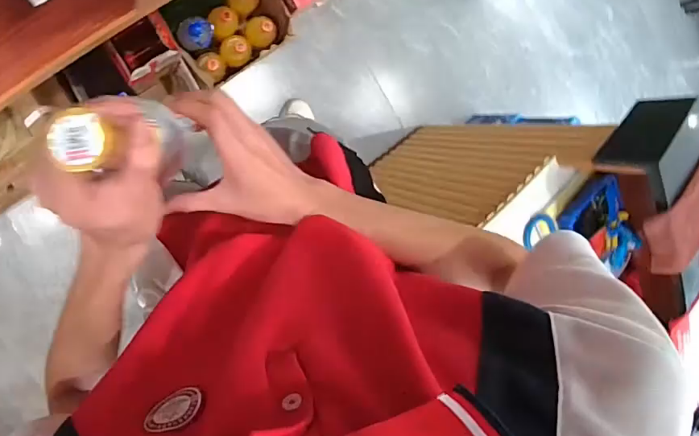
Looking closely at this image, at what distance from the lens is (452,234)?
0.49 metres

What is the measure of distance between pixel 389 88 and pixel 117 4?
1344 mm

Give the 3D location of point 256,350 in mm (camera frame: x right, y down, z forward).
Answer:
(-58, 90, 320)

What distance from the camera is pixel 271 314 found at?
1.153 ft

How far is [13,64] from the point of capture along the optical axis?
40.6 centimetres

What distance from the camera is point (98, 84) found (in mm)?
1078

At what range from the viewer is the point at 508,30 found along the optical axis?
182.0 cm

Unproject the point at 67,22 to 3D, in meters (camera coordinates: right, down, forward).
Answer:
(-0.281, -0.189, 0.409)

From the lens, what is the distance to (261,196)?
1.431ft

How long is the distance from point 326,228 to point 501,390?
229mm

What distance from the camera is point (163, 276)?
538 mm

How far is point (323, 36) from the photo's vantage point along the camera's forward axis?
162.8cm

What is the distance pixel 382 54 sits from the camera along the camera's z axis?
1.70m

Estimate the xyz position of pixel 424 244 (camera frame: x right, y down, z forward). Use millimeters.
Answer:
(73, 28, 477)
